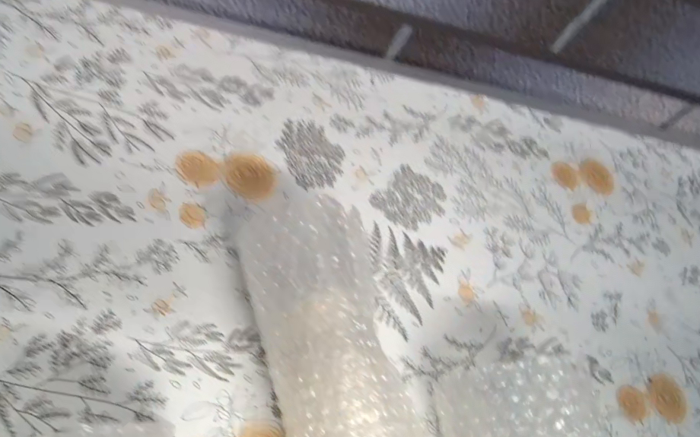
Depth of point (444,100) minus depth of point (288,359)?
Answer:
9.5 inches
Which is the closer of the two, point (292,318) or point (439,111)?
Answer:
point (292,318)
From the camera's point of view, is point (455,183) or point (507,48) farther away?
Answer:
point (507,48)
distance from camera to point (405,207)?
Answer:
17.7 inches
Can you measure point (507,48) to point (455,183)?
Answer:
6.1 inches
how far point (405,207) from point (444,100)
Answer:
5.0 inches
